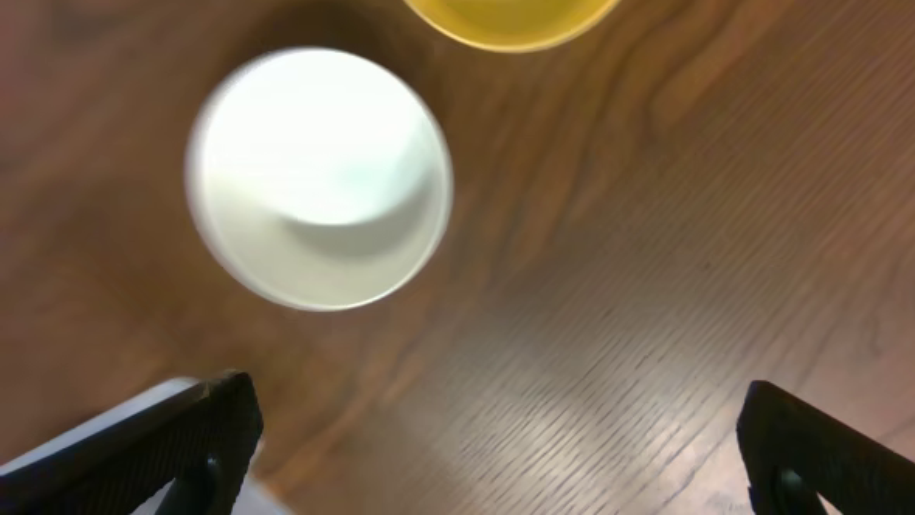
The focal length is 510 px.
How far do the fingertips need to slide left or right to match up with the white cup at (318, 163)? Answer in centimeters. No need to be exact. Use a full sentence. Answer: With respect to the gripper tips, the lateral displacement of the white cup at (318, 163) is 9 centimeters left.
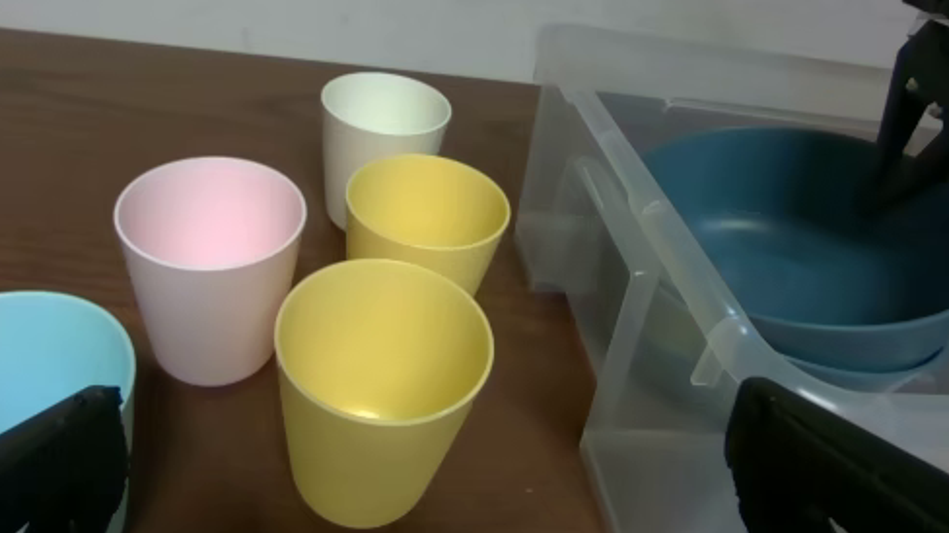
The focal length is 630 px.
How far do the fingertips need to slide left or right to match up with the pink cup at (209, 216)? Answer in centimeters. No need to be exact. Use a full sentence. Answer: With respect to the gripper tips, the lateral displacement of the pink cup at (209, 216) is 10 centimeters left.
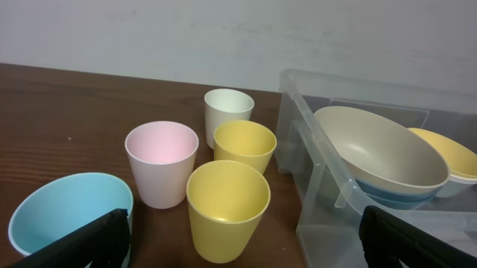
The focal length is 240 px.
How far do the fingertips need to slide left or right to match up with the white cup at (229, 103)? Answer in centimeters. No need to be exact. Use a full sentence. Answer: With respect to the gripper tips, the lateral displacement of the white cup at (229, 103) is 2 centimeters left.
